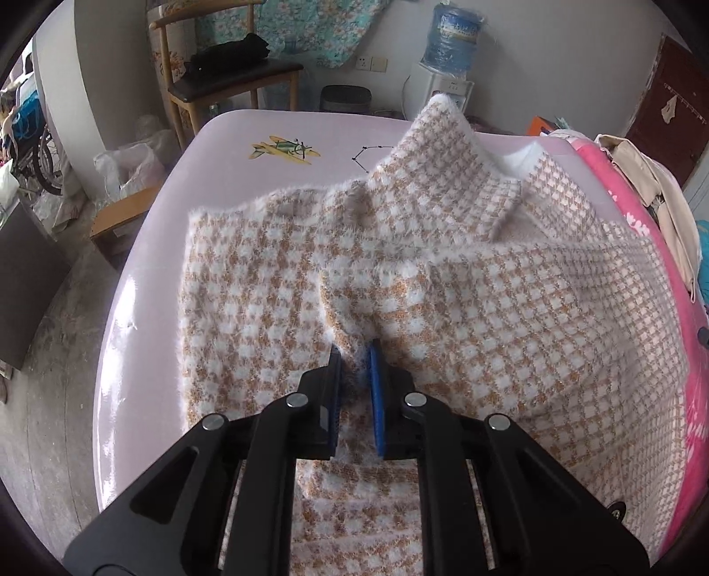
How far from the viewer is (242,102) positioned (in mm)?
1078

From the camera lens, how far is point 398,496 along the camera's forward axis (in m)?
0.094

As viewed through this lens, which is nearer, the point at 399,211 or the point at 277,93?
the point at 399,211

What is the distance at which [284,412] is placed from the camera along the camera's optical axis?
0.070 m

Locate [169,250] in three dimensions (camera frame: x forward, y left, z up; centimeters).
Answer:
(16.4, 13.6, 2.4)

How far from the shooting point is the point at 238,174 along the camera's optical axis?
212 mm

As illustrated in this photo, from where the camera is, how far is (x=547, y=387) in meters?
0.118

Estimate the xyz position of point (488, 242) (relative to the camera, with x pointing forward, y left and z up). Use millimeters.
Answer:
(185, -98, 31)

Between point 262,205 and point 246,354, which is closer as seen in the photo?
point 246,354

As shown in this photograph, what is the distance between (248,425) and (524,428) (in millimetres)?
134

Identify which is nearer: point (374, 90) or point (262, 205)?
point (262, 205)

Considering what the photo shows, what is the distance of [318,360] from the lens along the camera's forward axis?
125 mm

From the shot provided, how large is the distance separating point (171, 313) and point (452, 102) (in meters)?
0.276

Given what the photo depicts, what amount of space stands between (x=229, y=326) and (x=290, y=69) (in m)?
0.880

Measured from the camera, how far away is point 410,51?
1.033 metres

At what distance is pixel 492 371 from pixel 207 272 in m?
0.160

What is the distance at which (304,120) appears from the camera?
0.280m
